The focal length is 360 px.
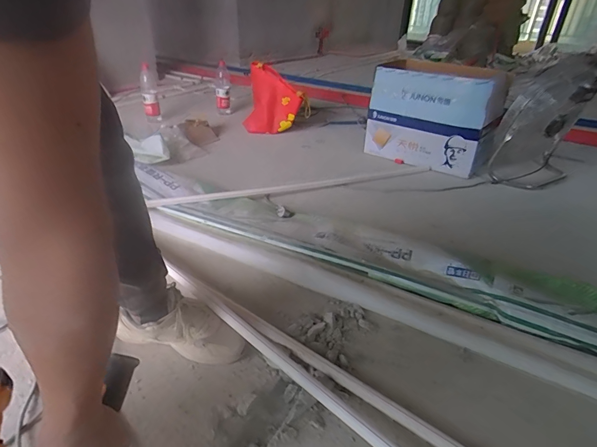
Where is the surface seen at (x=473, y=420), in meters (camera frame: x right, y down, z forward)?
(0.314, 0.354, 0.652)

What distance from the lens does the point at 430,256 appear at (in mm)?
955

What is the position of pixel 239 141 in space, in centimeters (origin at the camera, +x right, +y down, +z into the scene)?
(-34.7, -48.4, 214.6)

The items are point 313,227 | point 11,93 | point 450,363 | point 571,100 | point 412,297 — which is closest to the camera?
point 11,93

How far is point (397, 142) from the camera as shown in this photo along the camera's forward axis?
173.1 cm

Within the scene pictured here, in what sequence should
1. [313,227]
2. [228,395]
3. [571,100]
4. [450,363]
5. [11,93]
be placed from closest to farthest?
[11,93] → [228,395] → [450,363] → [313,227] → [571,100]

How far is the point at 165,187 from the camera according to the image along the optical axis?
50.42 inches

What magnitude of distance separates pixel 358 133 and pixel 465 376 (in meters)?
1.595

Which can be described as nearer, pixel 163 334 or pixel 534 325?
pixel 163 334

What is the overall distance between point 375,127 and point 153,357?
144.1cm

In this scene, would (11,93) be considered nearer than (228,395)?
Yes

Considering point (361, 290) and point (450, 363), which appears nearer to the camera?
point (450, 363)

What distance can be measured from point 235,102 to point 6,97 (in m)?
2.628

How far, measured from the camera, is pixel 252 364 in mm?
742

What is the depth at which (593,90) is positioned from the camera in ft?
4.688

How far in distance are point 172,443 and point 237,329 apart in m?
0.222

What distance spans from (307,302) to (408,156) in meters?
1.090

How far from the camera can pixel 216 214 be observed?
1.173m

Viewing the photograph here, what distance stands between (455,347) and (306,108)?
169.5 centimetres

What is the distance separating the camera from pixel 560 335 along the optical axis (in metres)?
0.778

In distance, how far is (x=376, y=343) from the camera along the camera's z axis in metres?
0.798

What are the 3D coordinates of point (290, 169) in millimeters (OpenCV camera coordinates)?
(-45, -286, 1934)

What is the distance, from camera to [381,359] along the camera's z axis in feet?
2.498
